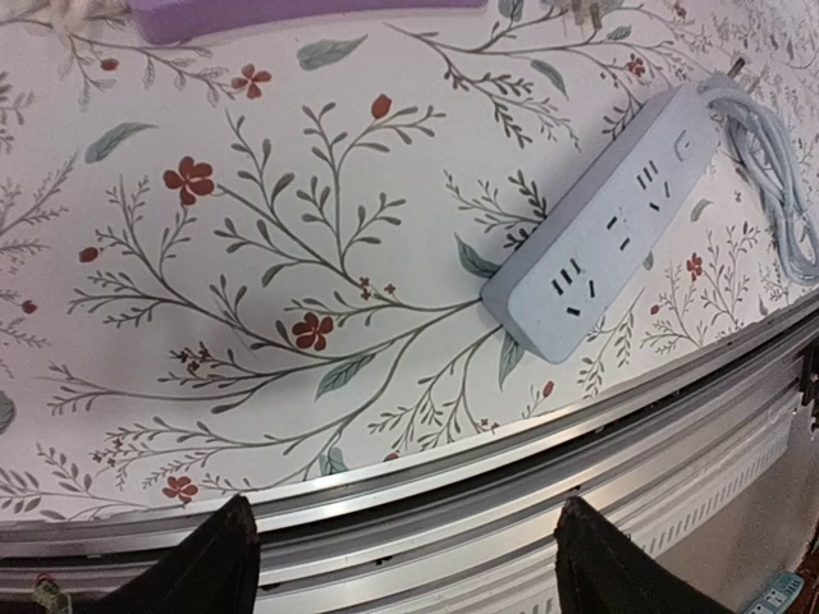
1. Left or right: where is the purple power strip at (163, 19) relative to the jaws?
left
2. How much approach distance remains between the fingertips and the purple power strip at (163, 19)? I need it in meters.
0.09
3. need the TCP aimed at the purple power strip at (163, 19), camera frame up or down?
up
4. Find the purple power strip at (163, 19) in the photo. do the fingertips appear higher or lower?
lower
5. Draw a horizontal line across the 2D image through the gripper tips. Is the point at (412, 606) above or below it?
below
